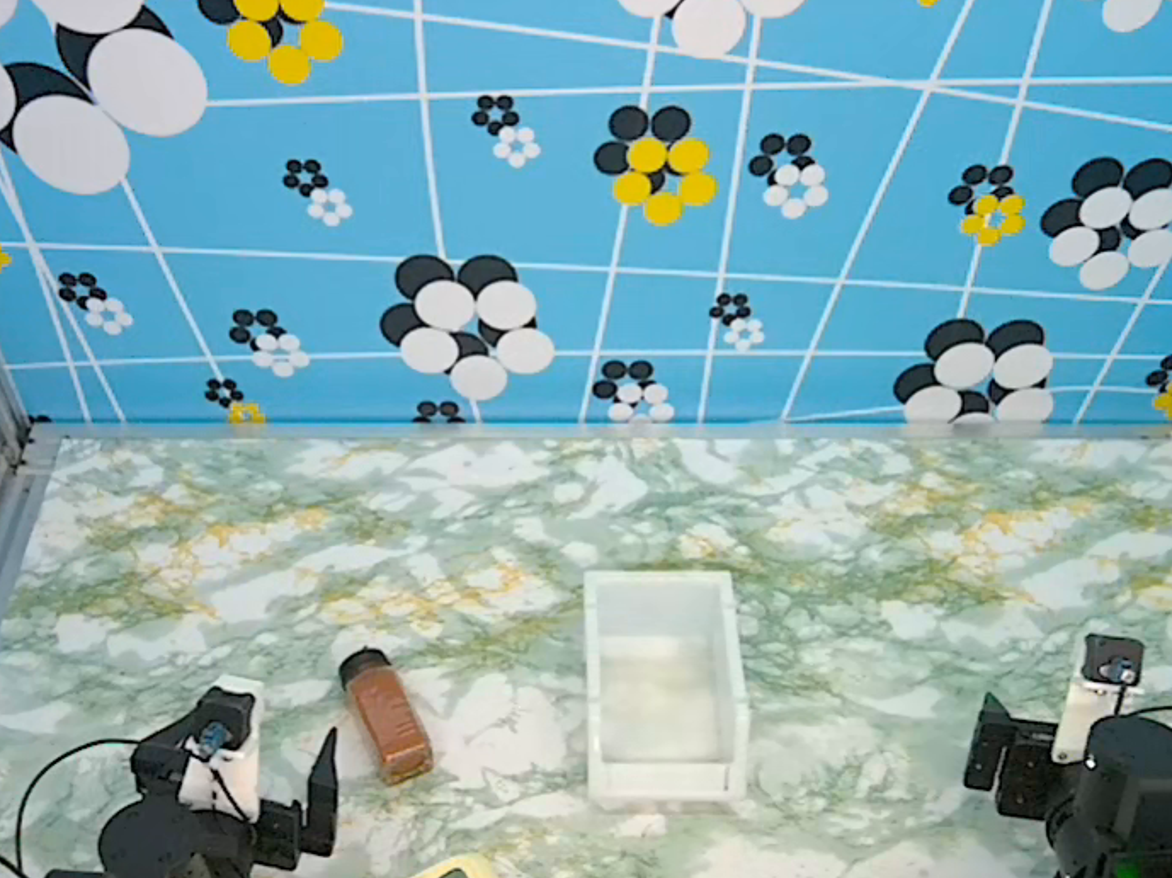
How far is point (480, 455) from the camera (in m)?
1.21
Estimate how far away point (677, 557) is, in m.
1.13
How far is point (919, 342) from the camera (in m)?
1.19
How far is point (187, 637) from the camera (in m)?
1.08
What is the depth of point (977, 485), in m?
1.19
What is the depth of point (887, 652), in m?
1.07
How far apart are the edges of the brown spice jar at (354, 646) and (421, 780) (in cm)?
12.6
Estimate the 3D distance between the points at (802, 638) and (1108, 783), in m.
0.35
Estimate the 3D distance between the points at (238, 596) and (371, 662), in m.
0.16
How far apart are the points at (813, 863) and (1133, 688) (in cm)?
26.6
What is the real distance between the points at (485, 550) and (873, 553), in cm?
35.1
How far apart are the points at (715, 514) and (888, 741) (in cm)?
26.7
